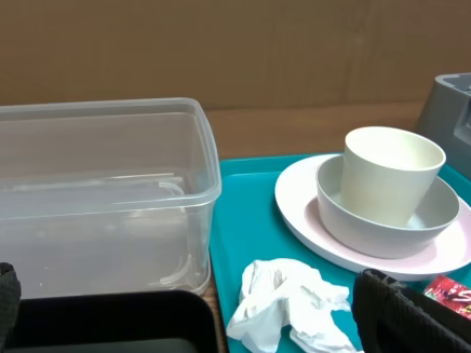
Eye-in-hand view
[request] If you faced the camera, which of your ears, right or left, would be farther from the cup? Format: JSON
[reply] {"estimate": "right"}
[request] When the cup is spotted after the tissue during a straight side-to-side glance across the photo, toward which side, left or right, is the glance moving? Format: JSON
[reply] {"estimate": "right"}
[request] Does the white plate located at (454,249) come after or before the image centre in a left-to-right scan? Format: JSON
[reply] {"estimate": "after"}
